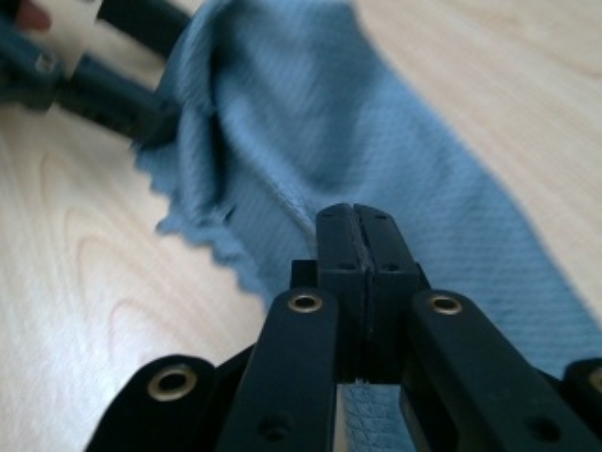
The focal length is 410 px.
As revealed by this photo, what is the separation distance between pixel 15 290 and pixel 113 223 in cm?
3.8

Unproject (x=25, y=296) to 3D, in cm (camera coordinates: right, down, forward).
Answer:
(-9.2, 2.4, 14.0)

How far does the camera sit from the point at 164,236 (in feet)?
0.490

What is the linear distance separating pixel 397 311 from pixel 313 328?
2.0cm

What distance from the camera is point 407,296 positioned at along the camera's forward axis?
0.076 m

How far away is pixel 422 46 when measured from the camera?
0.197 m

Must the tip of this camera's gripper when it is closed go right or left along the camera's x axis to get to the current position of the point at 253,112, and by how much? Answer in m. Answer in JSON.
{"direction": "left", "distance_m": 0.031}

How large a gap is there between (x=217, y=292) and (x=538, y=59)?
18.3 centimetres

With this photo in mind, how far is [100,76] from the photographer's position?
0.463ft

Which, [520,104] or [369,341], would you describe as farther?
[520,104]

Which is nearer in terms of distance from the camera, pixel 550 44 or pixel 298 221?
pixel 298 221

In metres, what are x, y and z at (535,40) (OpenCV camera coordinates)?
(0.117, -0.092, 0.198)

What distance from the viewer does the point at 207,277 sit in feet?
0.463

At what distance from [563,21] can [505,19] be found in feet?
0.099

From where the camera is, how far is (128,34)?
0.182 m

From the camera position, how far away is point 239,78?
153 mm

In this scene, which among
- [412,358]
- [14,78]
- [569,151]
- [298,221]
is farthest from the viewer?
[569,151]

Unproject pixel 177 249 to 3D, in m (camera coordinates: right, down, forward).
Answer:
(-0.043, 0.008, 0.147)

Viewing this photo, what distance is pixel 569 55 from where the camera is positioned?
192 mm

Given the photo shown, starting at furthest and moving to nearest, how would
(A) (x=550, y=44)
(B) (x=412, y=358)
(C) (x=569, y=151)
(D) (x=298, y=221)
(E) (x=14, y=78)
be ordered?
(A) (x=550, y=44), (C) (x=569, y=151), (E) (x=14, y=78), (D) (x=298, y=221), (B) (x=412, y=358)

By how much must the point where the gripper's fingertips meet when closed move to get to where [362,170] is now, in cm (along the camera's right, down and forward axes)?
(0.5, -2.3, 0.9)

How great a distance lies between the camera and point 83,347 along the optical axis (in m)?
0.131

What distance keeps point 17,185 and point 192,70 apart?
8.3 centimetres

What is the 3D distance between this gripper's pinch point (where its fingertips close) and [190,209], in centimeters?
6.0

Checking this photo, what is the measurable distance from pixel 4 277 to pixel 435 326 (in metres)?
0.146

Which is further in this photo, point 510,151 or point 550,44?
point 550,44

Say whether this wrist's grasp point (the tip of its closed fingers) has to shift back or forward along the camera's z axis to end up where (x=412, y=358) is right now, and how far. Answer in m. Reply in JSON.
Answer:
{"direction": "back", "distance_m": 0.039}
